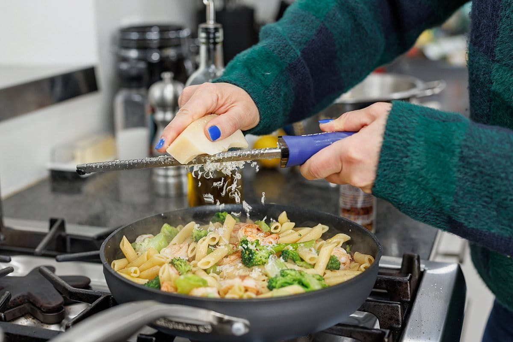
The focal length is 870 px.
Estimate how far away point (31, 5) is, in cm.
129.8
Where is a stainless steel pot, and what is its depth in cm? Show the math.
Location: (371, 95)
Endpoints: (292, 125), (443, 80)
Span in pixels = sqrt((443 - 292)^2 + (125 - 80)^2) = 158 px
Physical span: about 24.3 cm
Distance from the camera = focal length * physical span / span in pixels = 870 * 24.3 / 158 = 133.8 cm
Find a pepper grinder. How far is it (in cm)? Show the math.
Location: (161, 119)
Endpoints: (162, 72), (169, 196)
Span in pixels = sqrt((169 - 162)^2 + (196 - 72)^2) = 124 px
Physical span: about 17.1 cm
Distance from the camera = focal length * physical span / span in pixels = 870 * 17.1 / 124 = 120.0 cm
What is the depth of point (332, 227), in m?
0.90
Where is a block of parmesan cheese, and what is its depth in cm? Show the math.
Location: (200, 141)
Endpoints: (166, 149), (243, 136)
Span in pixels = sqrt((243 - 166)^2 + (149 - 136)^2) = 78 px
Physical span: about 7.8 cm
Distance from the camera = focal length * physical span / span in pixels = 870 * 7.8 / 78 = 87.0 cm
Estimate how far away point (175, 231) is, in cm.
90.1
